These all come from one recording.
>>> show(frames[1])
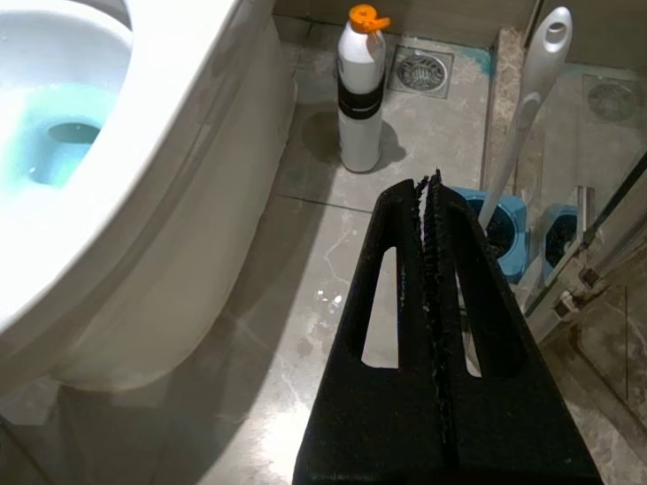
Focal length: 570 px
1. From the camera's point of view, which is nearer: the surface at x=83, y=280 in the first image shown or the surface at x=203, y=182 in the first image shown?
surface at x=83, y=280 in the first image shown
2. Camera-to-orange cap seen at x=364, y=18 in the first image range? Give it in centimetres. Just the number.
64.4
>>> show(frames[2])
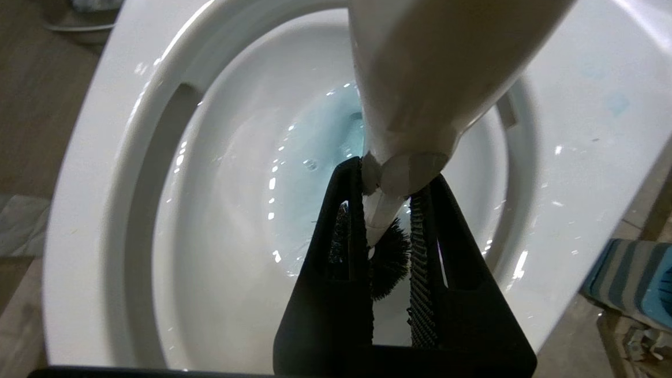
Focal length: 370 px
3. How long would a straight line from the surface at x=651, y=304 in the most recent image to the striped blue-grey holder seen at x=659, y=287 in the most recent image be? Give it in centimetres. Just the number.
2.4
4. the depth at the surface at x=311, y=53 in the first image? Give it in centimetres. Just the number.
97.4
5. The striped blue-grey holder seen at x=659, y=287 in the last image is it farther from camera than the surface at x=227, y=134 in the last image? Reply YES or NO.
YES
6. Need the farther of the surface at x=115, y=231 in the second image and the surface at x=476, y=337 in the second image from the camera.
surface at x=115, y=231 in the second image
